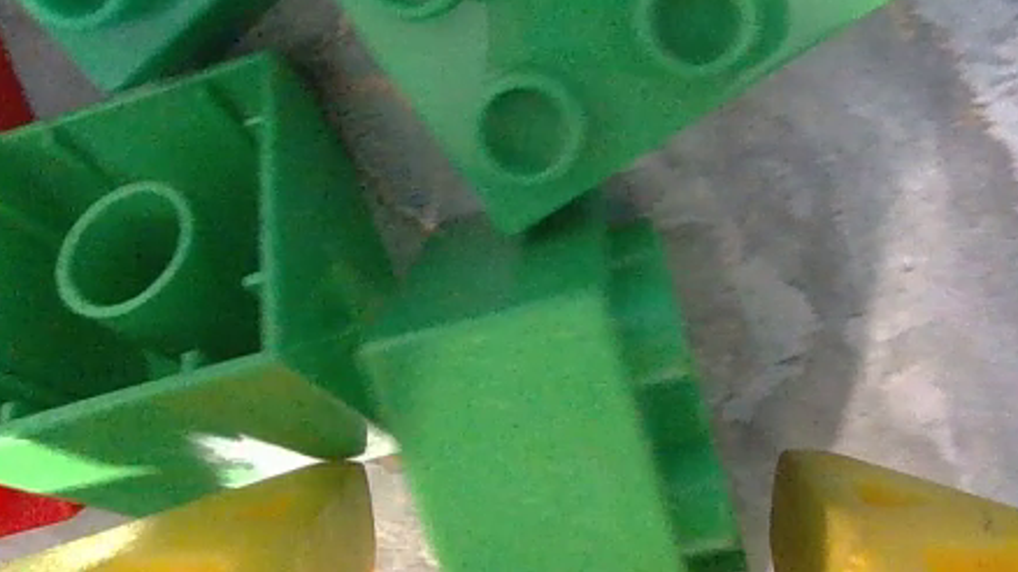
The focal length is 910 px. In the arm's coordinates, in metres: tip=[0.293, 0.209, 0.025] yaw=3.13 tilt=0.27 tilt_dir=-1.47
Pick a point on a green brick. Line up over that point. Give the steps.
Green brick: pixel (549, 484)
Where the gripper would land: (573, 502)
Offset right in the image ≈ -0.001 m
Offset up in the image ≈ 0.014 m
Image right, in the arm's axes = (cos(yaw), sin(yaw)) = (cos(3.13), sin(3.13)) = (-1.000, 0.012)
Image up, in the arm's axes = (-sin(yaw), cos(yaw)) = (-0.012, -1.000)
Move = offset right × image right + offset up × image up = -0.001 × (-1.000, 0.012) + 0.014 × (-0.012, -1.000) = (0.001, -0.014) m
Goal = tip + move = (0.293, 0.209) + (0.001, -0.014) = (0.294, 0.195) m
Distance to move = √(0.001² + (-0.014)²) = 0.014 m
Lined up to begin with (within 0.02 m)? 0.014 < 0.02, so yes
